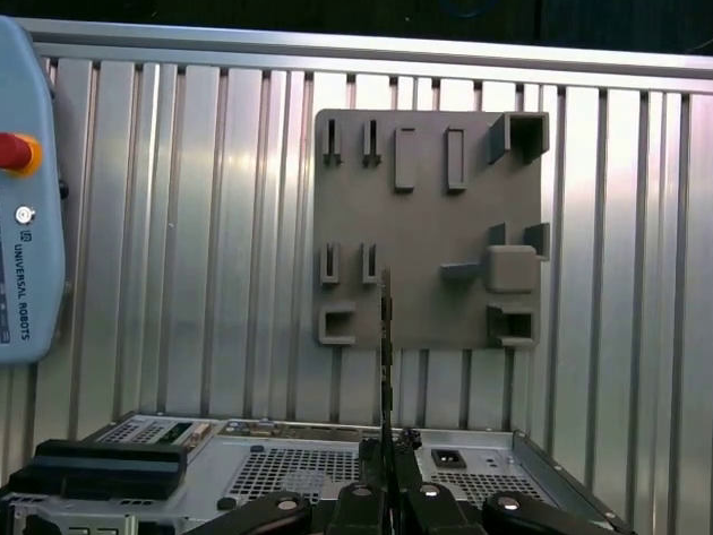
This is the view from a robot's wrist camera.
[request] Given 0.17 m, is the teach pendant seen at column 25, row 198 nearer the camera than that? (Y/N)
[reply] N.
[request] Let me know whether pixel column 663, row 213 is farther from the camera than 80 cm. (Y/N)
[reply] N.
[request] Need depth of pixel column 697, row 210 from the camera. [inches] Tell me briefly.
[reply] Pixel column 697, row 210 lies at roughly 16.3 in from the camera.
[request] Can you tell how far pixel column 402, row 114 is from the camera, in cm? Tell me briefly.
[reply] From the viewpoint of this photo, pixel column 402, row 114 is 40.9 cm away.
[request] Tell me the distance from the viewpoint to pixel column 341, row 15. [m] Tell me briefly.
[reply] Pixel column 341, row 15 has a depth from the camera of 1.217 m.
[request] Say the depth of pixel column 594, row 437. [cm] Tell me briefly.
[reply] In camera coordinates, pixel column 594, row 437 has a depth of 40.9 cm.
